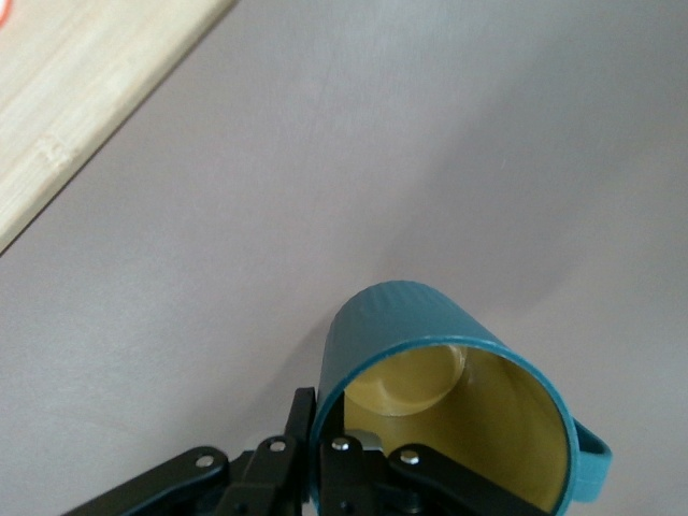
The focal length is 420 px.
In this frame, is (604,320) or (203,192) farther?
(604,320)

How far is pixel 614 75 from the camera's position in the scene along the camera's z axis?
272 millimetres

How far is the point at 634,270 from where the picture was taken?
0.29 meters

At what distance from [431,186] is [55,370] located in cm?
26.9

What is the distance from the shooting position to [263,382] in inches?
10.96

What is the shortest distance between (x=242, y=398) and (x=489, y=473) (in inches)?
6.83

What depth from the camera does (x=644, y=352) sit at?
30.5 cm

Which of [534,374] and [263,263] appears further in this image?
[263,263]

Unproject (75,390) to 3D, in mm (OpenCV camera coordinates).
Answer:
(-175, 85, 267)

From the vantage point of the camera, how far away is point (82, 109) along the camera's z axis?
0.23 metres

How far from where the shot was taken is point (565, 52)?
267mm

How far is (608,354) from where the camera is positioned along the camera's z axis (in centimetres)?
30.2

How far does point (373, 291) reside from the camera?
0.724 ft

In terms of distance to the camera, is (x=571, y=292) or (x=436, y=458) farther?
(x=571, y=292)

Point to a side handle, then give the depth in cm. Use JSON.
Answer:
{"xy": [592, 453], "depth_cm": 14.2}

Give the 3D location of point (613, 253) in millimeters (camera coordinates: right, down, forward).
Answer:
(188, -5, 291)

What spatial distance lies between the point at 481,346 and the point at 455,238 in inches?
6.36

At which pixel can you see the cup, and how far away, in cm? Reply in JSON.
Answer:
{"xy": [410, 324], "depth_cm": 14.2}

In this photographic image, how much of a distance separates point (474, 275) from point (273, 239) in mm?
136
